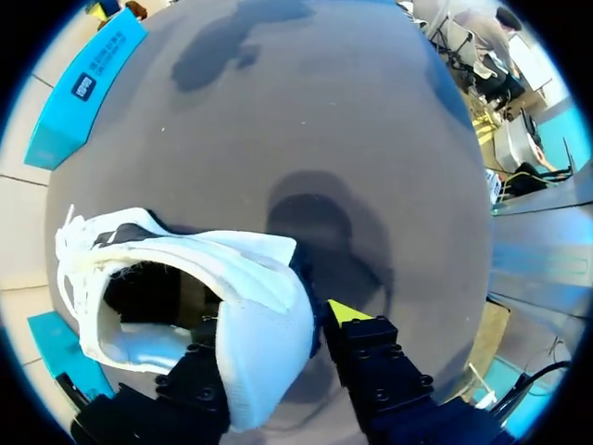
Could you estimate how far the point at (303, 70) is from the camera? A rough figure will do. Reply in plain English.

The camera's distance to the point at (303, 70) comes out to 165 millimetres.

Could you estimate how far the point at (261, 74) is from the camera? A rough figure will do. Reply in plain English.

The camera's distance to the point at (261, 74) comes out to 167 millimetres.

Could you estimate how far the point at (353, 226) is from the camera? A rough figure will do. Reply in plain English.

The camera's distance to the point at (353, 226) comes out to 157 millimetres.

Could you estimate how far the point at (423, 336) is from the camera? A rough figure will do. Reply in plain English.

The camera's distance to the point at (423, 336) comes out to 149 millimetres.

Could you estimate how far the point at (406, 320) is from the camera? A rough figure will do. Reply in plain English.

The camera's distance to the point at (406, 320) comes out to 151 millimetres.

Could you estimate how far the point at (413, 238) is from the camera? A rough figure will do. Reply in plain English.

The camera's distance to the point at (413, 238) comes out to 154 millimetres.

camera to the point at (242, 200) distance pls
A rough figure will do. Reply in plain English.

The point at (242, 200) is at a depth of 161 millimetres.

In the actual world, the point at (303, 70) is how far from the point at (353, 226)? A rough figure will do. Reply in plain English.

A string stretched from the point at (303, 70) to the point at (353, 226) would measure 176 millimetres.

